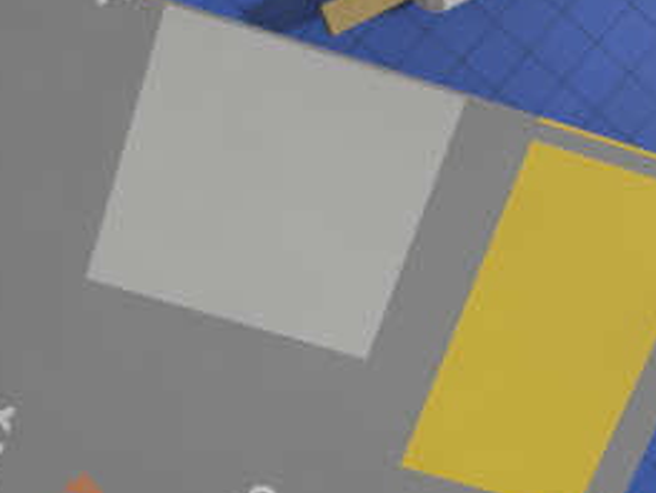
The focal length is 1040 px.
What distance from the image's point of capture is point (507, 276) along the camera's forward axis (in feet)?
0.743

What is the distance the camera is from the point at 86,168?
20.6cm

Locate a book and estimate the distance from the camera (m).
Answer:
(219, 314), 0.217 m

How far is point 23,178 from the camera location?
0.204m

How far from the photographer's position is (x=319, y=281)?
0.220 m
